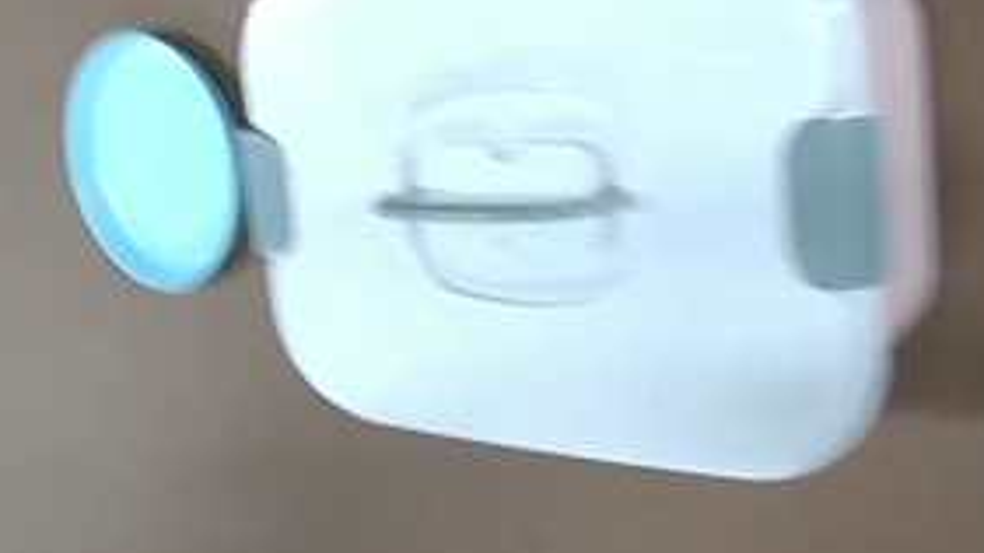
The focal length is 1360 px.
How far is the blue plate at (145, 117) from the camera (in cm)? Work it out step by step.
Real span ≈ 18.4 cm
Opposite edges: (142, 34), (164, 288)
Span in pixels = √((164 − 142)² + (288 − 34)²) = 255 px
Depth = focal length × real span / span in pixels = 1360 × 18.4 / 255 = 98.1 cm
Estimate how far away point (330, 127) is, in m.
0.659
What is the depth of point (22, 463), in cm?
118.5
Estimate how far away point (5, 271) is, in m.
1.138
